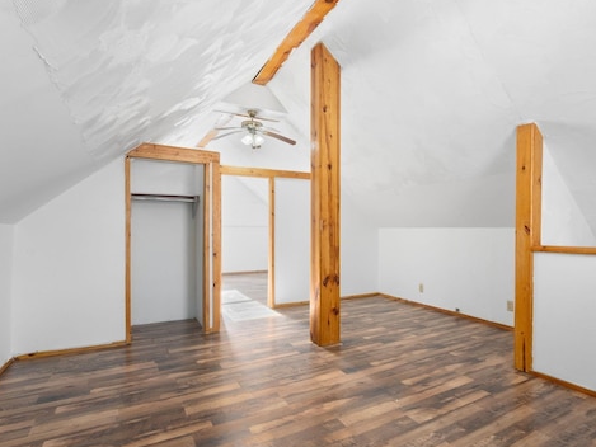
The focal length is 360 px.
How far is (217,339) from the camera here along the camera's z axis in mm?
3564

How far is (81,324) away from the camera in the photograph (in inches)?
132

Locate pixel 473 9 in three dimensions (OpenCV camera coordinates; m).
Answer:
(1.15, -1.39, 2.23)

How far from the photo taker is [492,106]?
8.60 feet

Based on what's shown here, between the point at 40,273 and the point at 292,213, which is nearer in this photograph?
the point at 40,273

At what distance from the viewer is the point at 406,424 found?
194 centimetres

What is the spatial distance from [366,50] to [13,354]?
3883 millimetres

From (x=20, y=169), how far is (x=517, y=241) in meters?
3.11

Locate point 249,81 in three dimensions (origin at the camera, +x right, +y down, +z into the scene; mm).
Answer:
(-588, -1797, 4631)

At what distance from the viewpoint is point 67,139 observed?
1.82 meters

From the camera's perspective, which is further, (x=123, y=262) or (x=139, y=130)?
(x=123, y=262)

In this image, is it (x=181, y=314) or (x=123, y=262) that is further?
(x=181, y=314)

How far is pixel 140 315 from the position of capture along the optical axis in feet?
13.7

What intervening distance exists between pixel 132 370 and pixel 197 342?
27.5 inches

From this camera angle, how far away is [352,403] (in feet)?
7.24

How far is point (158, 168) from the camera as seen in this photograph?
4137mm

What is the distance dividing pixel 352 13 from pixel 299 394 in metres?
2.91

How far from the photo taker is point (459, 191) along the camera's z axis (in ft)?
12.0

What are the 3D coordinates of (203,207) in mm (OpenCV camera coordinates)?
(-966, -166, 3886)

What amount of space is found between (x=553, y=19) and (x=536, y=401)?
233 cm

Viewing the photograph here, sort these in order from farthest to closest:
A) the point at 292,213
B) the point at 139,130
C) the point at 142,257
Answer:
1. the point at 292,213
2. the point at 142,257
3. the point at 139,130

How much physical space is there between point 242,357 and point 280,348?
0.36 m

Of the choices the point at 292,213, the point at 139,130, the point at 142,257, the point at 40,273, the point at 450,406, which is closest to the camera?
the point at 450,406
